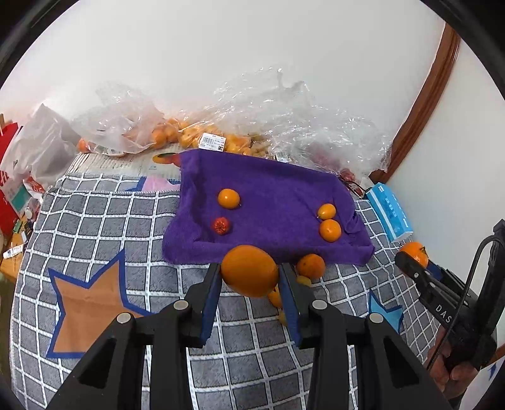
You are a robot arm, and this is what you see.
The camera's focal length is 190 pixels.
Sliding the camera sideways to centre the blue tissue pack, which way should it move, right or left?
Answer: right
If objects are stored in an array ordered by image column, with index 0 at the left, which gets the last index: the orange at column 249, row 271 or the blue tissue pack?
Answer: the blue tissue pack
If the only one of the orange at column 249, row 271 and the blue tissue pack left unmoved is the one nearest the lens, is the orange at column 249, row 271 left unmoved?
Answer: yes
